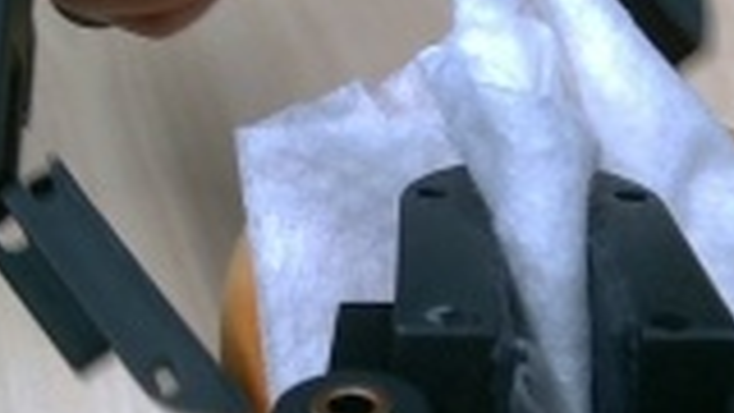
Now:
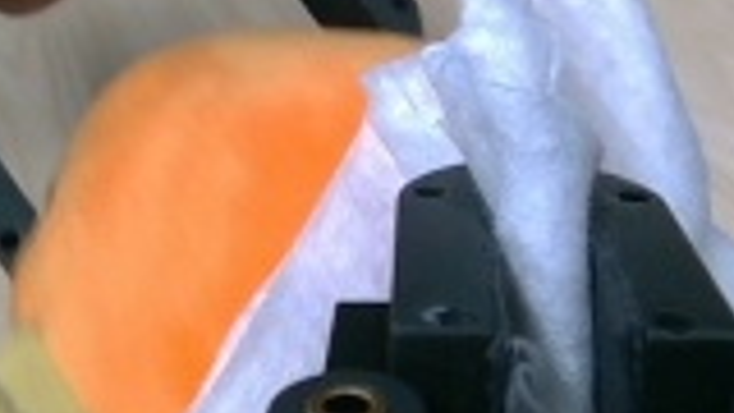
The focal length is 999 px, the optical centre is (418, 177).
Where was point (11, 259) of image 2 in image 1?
moved
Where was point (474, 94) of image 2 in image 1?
moved
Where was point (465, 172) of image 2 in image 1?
moved
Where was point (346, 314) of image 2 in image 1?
on the gripper
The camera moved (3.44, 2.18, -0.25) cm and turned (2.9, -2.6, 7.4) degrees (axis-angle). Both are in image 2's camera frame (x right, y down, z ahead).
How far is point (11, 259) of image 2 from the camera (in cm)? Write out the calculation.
In image 1: it moved, so can't triangulate
Estimated depth ≈ 15.2 cm
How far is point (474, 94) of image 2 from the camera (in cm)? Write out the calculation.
In image 1: it moved, so can't triangulate
Estimated depth ≈ 11.3 cm
